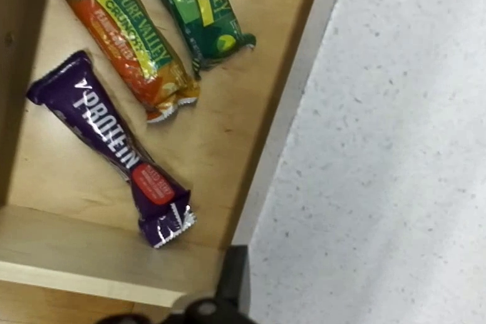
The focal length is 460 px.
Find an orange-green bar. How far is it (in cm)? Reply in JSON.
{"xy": [132, 52], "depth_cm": 31.2}
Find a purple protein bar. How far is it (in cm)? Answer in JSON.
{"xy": [101, 123], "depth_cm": 32.1}
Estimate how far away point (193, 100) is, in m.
0.35
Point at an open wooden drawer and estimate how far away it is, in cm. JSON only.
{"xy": [51, 264], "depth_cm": 28.9}
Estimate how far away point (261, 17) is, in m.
0.35
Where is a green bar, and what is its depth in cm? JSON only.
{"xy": [207, 26], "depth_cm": 31.7}
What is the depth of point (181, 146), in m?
0.37
